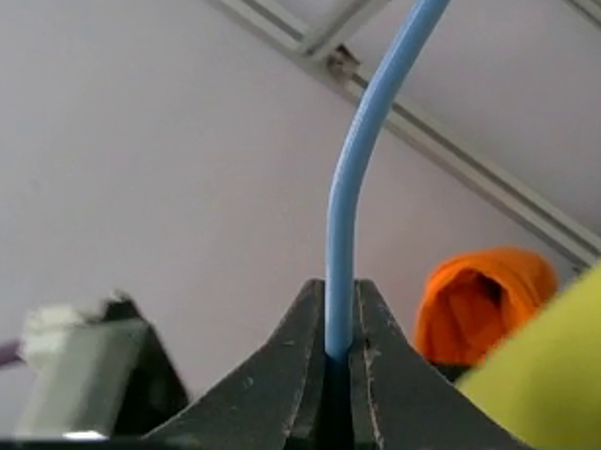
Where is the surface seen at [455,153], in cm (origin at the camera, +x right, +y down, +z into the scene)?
(18.1, -8.4, 88.1)

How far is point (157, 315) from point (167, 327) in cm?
1.7

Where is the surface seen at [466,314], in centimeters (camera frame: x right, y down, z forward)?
(14.3, 7.6, 65.3)

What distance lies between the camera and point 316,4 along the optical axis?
885 mm

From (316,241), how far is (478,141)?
23.7cm

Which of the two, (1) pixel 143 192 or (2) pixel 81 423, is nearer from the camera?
(2) pixel 81 423

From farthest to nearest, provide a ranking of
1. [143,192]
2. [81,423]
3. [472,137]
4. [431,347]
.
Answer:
[472,137]
[143,192]
[431,347]
[81,423]

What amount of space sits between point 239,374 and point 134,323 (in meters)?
0.121

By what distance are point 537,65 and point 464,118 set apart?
0.122 metres

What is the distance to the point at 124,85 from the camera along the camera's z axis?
853 millimetres

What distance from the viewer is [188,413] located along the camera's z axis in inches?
3.43

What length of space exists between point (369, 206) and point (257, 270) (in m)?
0.150

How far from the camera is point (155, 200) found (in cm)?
86.5

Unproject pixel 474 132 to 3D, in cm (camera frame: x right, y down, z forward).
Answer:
(21.5, -11.5, 92.9)

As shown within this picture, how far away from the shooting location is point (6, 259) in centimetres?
84.2

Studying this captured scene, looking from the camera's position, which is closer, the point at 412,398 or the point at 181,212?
the point at 412,398

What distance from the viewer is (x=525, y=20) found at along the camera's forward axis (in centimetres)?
93.9

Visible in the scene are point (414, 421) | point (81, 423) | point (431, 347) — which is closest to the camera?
point (414, 421)

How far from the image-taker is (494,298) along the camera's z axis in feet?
2.125

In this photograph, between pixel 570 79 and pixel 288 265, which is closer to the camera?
pixel 288 265

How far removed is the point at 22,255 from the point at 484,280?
0.495 meters

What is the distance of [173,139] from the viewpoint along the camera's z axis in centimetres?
86.5

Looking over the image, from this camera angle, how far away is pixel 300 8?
88.1 cm
